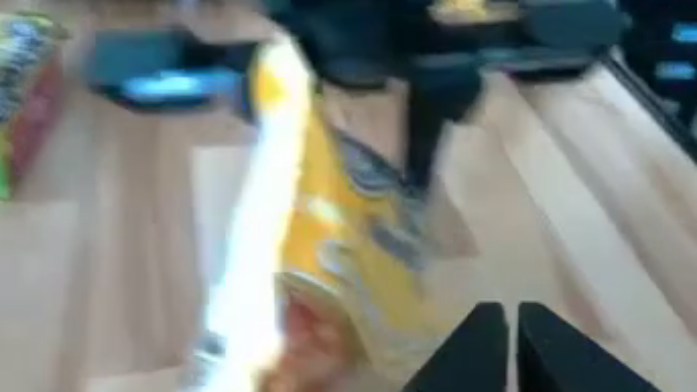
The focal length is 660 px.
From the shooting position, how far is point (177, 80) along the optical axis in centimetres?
23.0

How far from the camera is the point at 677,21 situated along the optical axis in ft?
2.04

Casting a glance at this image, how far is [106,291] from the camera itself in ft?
0.97

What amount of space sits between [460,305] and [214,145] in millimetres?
167

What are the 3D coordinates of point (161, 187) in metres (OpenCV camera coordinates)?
(-0.092, -0.004, 0.351)

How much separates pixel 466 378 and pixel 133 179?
0.30m

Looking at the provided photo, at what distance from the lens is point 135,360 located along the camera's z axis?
0.27 m

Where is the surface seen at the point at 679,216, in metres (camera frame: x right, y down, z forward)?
(0.200, 0.012, 0.371)

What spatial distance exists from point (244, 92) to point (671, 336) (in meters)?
0.23

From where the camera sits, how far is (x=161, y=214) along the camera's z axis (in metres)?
0.34

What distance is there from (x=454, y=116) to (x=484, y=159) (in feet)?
0.58

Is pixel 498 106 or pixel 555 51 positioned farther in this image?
pixel 498 106

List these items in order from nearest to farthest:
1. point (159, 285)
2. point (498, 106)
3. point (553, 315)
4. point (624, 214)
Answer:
point (553, 315) < point (159, 285) < point (624, 214) < point (498, 106)

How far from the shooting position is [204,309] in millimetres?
291

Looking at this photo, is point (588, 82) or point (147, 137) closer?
point (147, 137)

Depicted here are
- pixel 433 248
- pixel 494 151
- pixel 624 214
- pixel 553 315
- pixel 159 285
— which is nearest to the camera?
pixel 553 315

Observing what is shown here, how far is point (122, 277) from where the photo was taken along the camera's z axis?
0.30m

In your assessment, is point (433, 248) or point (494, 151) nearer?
point (433, 248)

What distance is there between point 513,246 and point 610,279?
2.11 inches

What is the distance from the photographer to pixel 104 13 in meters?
0.48

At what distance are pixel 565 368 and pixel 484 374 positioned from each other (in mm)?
10

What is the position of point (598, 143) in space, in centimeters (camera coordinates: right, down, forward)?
(16.8, -3.6, 42.3)

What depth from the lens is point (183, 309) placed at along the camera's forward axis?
291 mm
